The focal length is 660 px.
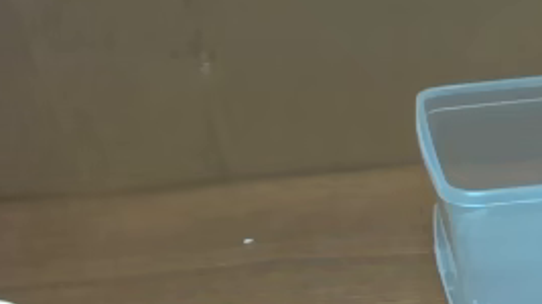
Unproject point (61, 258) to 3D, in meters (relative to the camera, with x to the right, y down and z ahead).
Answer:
(-0.170, 0.089, 0.576)

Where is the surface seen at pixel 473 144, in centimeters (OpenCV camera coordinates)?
(15.4, -0.6, 48.3)

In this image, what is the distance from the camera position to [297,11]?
1.934 feet

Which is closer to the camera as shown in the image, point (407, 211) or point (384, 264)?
point (384, 264)

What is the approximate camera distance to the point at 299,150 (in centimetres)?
64.2

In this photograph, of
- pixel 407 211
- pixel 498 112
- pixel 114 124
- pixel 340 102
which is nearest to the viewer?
pixel 498 112

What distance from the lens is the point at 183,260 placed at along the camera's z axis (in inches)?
21.04

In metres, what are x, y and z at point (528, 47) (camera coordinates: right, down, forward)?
(0.231, -0.095, 0.568)

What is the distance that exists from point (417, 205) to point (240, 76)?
0.661 feet

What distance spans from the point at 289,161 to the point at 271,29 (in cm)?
12.8

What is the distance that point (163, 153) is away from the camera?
66.5cm

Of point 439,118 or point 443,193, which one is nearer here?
point 443,193

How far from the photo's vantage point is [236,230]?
0.567m

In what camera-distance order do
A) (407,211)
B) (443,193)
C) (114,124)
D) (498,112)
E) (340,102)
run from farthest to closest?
(114,124), (340,102), (407,211), (498,112), (443,193)

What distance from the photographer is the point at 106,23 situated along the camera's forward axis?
0.621m

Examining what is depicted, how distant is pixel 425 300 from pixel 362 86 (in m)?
0.245

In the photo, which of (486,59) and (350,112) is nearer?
(486,59)

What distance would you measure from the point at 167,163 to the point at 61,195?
0.118 m

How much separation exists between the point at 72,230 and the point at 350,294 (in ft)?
0.958

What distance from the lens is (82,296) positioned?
51.2cm

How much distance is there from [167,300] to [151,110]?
8.77 inches

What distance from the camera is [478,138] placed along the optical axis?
0.480 m

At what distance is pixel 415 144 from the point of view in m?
0.620
